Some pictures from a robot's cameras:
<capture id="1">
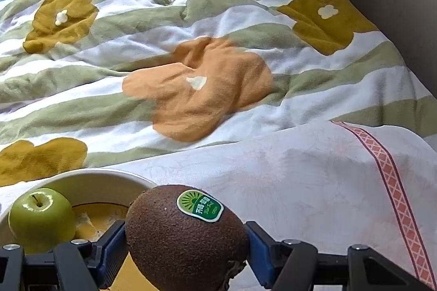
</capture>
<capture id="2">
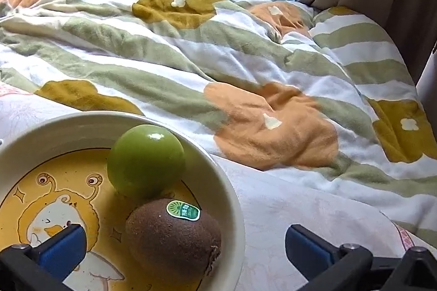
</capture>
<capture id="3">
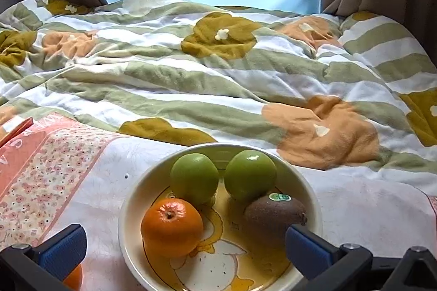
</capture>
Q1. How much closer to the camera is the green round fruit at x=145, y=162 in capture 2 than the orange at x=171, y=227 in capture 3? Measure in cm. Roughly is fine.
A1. 7

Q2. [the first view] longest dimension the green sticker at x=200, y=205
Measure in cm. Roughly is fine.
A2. 2

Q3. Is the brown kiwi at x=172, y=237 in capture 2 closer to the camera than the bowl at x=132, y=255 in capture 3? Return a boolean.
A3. true

